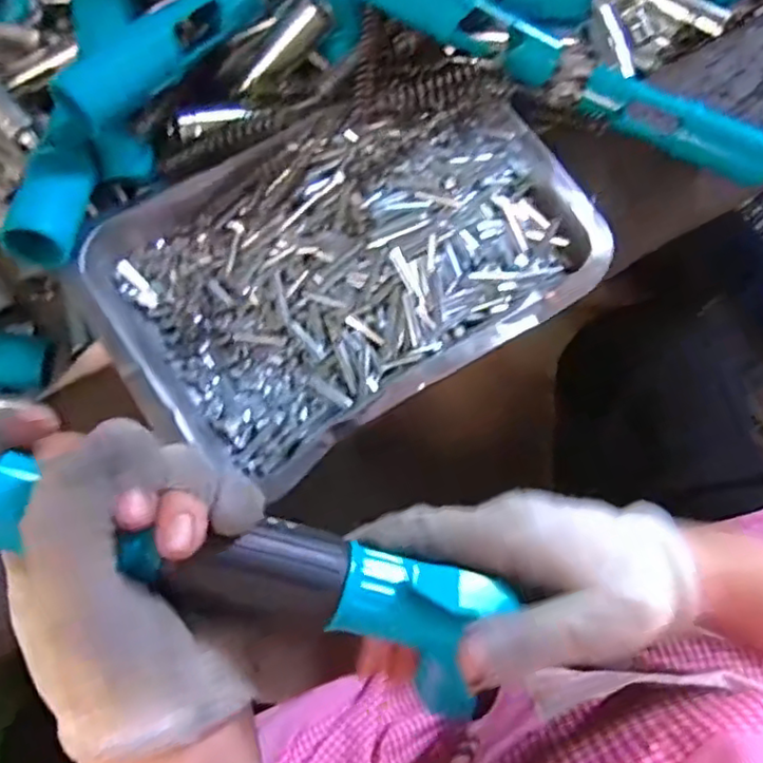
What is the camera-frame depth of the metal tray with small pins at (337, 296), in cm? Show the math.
Edge pixels: (132, 398), (536, 132)
Actual size across the line of sight ≈ 26.1 cm
Apparent size = √((536 - 132)² + (398 - 132)²) = 484 px
Focal length ≈ 670 px
Depth = focal length · actual size / apparent size = 670 · 26.1 / 484 = 36.1 cm
